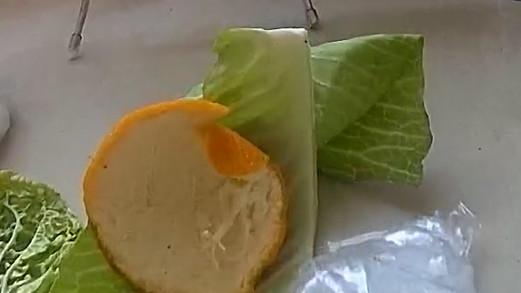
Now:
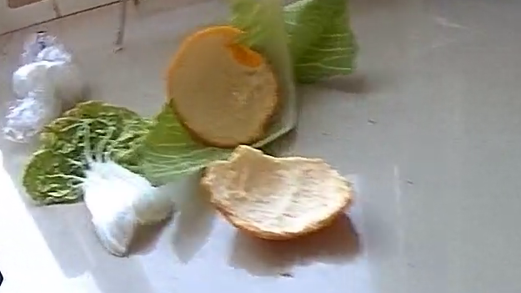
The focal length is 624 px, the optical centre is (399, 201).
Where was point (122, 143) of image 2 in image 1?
[29, 262]
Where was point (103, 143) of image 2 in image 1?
[2, 258]
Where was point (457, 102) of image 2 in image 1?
out of view
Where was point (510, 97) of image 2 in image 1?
out of view
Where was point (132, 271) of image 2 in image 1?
out of view
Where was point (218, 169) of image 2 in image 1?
out of view
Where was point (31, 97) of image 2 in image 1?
out of view
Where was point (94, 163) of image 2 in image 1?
out of view
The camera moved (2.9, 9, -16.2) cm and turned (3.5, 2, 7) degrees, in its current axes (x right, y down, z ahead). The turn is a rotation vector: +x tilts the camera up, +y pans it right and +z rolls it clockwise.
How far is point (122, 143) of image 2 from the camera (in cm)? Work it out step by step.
In image 1: (29, 262)
Lens distortion: too large to triangulate
Depth ≈ 36.6 cm
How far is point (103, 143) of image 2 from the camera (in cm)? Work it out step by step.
In image 1: (2, 258)
Lens distortion: too large to triangulate
Depth ≈ 36.2 cm
